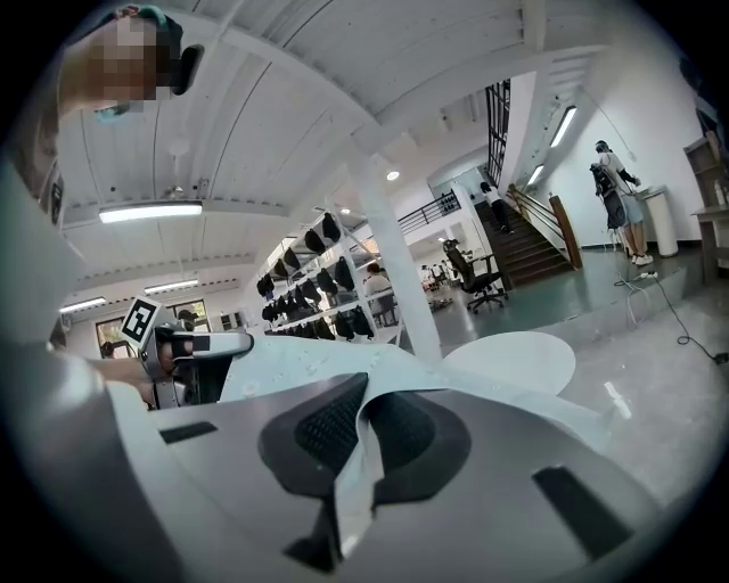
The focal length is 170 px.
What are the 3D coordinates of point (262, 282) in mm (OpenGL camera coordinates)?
(-1586, 113, -2387)

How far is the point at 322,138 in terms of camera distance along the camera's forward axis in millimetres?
1604

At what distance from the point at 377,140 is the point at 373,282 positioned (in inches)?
78.76

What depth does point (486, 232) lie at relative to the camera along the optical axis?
269.3 cm

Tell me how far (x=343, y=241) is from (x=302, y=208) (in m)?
1.65

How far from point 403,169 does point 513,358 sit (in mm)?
8420

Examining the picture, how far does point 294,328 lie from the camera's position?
2072 millimetres

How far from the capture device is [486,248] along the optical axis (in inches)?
107.46

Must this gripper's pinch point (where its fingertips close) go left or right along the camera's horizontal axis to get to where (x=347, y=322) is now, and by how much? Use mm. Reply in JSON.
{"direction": "left", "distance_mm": 161}

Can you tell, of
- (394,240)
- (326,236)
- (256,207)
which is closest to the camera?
(326,236)

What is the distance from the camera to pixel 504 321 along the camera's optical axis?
1.60m

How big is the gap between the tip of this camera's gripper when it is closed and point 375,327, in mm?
1283

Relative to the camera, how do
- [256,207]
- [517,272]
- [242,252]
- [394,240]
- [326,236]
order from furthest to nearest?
[242,252]
[517,272]
[256,207]
[394,240]
[326,236]

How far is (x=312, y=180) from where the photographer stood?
2168mm

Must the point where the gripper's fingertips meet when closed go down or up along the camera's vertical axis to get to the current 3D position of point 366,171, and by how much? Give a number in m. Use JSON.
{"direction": "up", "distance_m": 1.388}

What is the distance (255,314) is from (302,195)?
401.4 cm

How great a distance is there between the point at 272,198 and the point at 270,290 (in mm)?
1437

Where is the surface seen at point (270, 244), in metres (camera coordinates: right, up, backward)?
(-2.066, 0.987, -3.352)

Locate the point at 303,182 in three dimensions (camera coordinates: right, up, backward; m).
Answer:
(-0.949, 1.605, -2.250)

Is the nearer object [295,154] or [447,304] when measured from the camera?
[295,154]

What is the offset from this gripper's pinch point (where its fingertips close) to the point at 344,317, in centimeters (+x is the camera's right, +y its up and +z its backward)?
(-19.8, -18.8, -142.8)

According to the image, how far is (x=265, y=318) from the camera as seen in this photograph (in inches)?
96.11

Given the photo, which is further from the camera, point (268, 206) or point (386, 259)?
point (268, 206)

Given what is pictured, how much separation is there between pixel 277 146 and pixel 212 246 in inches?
100.20

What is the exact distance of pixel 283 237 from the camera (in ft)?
10.14

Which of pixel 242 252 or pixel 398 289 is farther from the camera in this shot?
pixel 242 252

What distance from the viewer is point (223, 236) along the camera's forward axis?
103.02 inches
